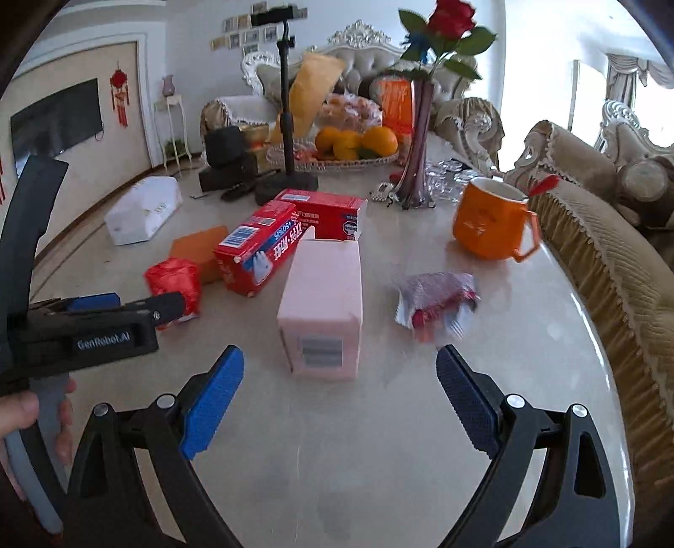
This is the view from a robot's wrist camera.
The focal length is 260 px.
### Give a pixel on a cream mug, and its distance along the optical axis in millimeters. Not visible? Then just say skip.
skip

### Work out how far the surface at [466, 213] is from the camera's viewpoint. (Unit: millimeters) Digits only.
265

### Find a red wrapper and give the pixel. Not visible? Then just say skip.
[175, 278]

### At which pixel can you see an orange mug, and how far away, in millimeters? Not visible? Then just say skip.
[490, 219], 241 millimeters

### Need depth of the surface at [453, 195] from the camera. (Unit: millimeters) Digits only.
403

